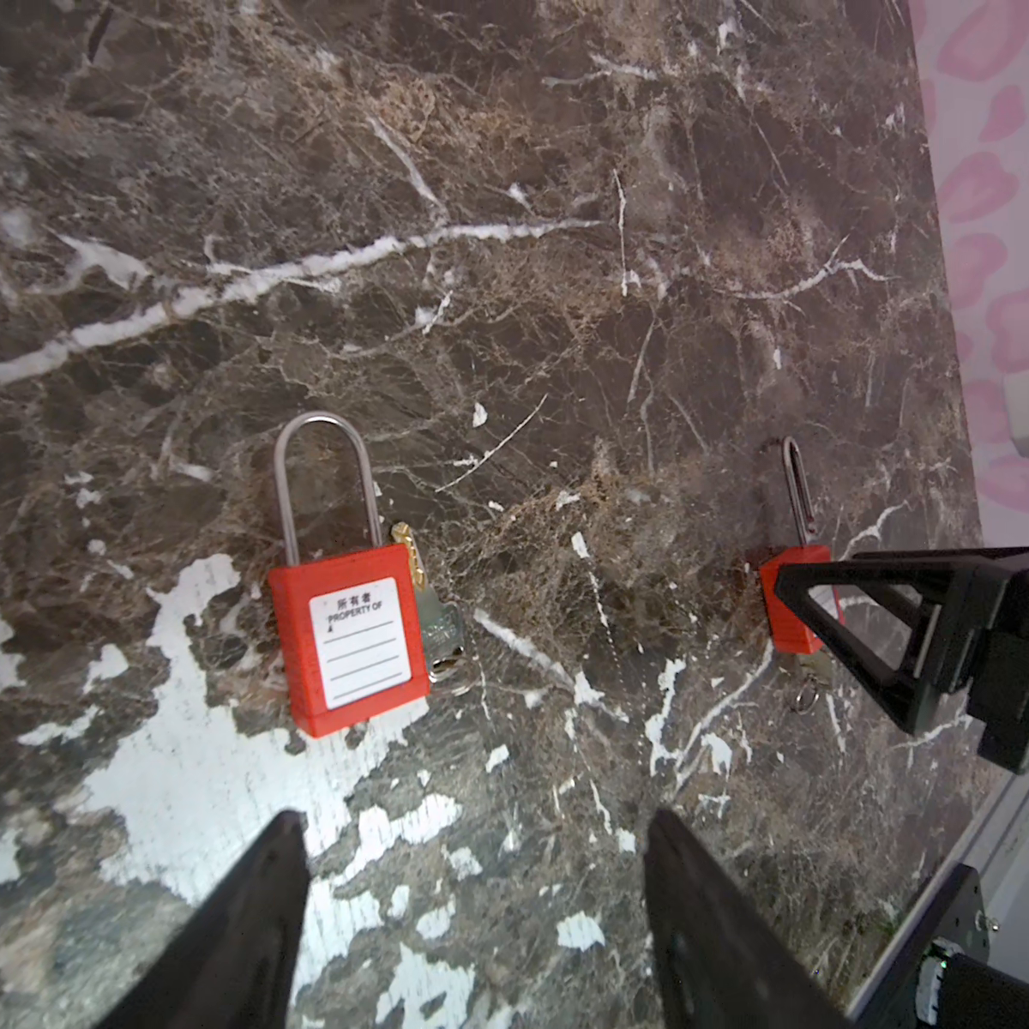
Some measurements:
Which side should I shove the steel shackle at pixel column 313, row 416 from, left or right, so it slides out of the frame across the more distant side edge?
left

If the padlock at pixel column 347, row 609 were knocked straight sideways toward the closer of the photo's left and right edges, which edge would it head for, left or right?
left

